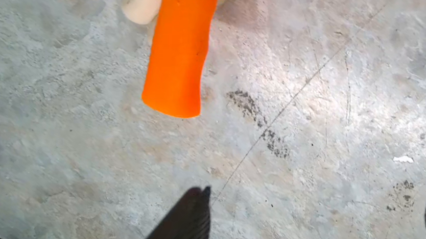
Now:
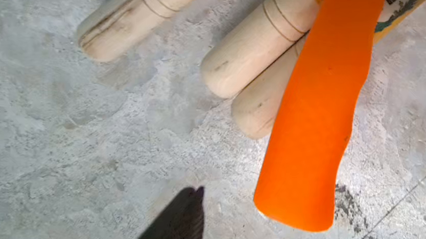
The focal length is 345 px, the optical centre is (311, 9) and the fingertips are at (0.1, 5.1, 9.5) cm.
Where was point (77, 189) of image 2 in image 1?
[72, 91]
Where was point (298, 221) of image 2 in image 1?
[170, 110]
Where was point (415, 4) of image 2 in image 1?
out of view
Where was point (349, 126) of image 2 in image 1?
[206, 44]
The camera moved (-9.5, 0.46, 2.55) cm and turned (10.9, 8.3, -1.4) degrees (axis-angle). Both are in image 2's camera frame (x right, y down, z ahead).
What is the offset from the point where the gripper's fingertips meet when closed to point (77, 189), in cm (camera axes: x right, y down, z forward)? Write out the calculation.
Same point in image 1: (72, 91)
Lens distortion: small
Corrected for the turn = (72, 91) rotated by (-10.9, -8.3, 1.4) degrees = (-36, 173)
Parallax in x = -36 - 77 = -113 px
Pixels from centre = -36 - 311 = -347 px
Depth = (focal length * move right - pixels from centre * move ahead) / parallax = (345 * (-9.5) - (-347) * 2.55) / (-113) = (-3277.5 - (-884.85)) / (-113) = -2392.65 / (-113) = 21.2 cm
Right of the camera ~ -14.5 cm
Down from the camera ~ 10.4 cm
From the fingertips = (right, down, depth) - fingertips = (-14.5, 10.4, 21.2) - (0.1, 5.1, 9.5) = (-14.6, 5.3, 11.7) cm
Would the fingertips close on that exact spot? no
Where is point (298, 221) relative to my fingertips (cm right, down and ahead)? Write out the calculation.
Same point in image 1: (170, 110)
Lens distortion: small
Corrected for the turn = (170, 110) rotated by (-10.9, -8.3, 1.4) degrees = (89, 193)
Parallax in x = 89 - 298 = -209 px
Pixels from centre = 89 - 311 = -222 px
Depth = (focal length * move right - pixels from centre * move ahead) / parallax = (345 * (-9.5) - (-222) * 2.55) / (-209) = (-3277.5 - (-566.1)) / (-209) = -2711.4 / (-209) = 13.0 cm
Right of the camera ~ -0.5 cm
Down from the camera ~ 7.5 cm
From the fingertips = (right, down, depth) - fingertips = (-0.5, 7.5, 13.0) - (0.1, 5.1, 9.5) = (-0.6, 2.4, 3.5) cm
Would the fingertips close on that exact spot? no
